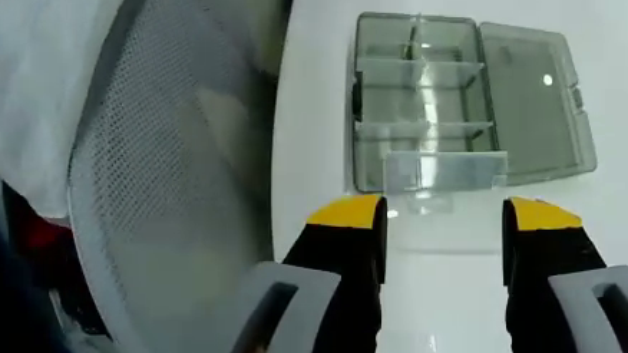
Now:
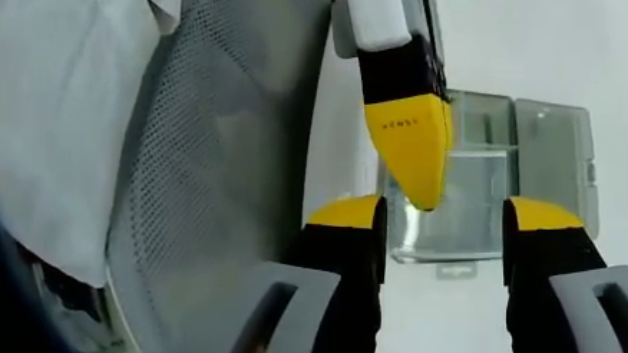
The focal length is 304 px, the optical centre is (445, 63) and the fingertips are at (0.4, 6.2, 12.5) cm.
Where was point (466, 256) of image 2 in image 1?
[445, 193]
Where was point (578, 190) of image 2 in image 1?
[566, 117]
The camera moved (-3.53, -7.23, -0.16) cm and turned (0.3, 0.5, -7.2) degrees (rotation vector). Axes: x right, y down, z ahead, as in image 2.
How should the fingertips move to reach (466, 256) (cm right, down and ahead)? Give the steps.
Same point in image 1: (445, 193)
Lens distortion: too large to triangulate
Depth by eye ≈ 23.0 cm
Right of the camera ≈ 1.8 cm
Down from the camera ≈ 17.0 cm
From the fingertips = (right, down, depth) − fingertips = (1.8, 17.0, 23.0) − (0.4, 6.2, 12.5) = (1.4, 10.8, 10.5) cm
Between the fingers? no
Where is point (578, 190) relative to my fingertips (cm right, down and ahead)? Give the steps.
Same point in image 1: (566, 117)
Lens distortion: too large to triangulate
Depth by eye ≈ 30.9 cm
Right of the camera ≈ 15.5 cm
Down from the camera ≈ 14.8 cm
From the fingertips = (right, down, depth) − fingertips = (15.5, 14.8, 30.9) − (0.4, 6.2, 12.5) = (15.1, 8.6, 18.4) cm
Between the fingers? no
